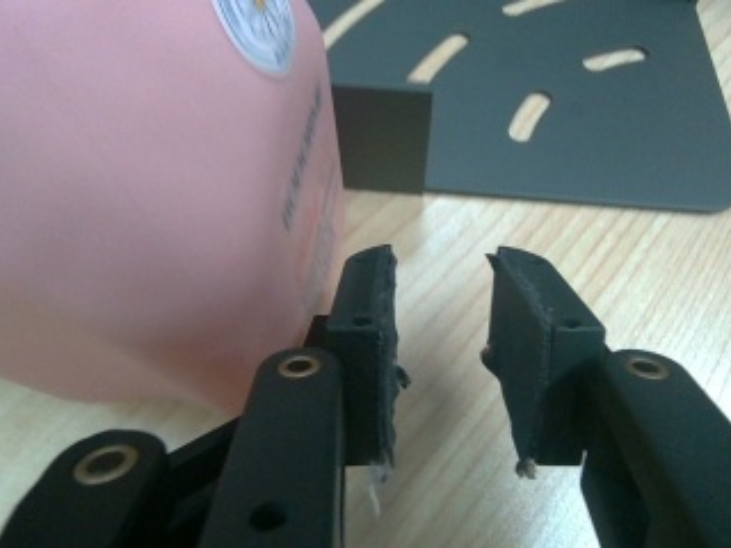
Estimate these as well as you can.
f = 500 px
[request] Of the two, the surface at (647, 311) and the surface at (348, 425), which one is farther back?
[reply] surface at (647, 311)
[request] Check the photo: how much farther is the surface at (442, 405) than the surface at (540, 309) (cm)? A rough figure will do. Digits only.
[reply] 4
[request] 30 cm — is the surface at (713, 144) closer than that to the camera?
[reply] Yes.
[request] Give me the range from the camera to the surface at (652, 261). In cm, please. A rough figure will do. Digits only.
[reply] 14
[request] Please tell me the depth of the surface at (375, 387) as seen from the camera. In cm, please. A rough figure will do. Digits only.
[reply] 7
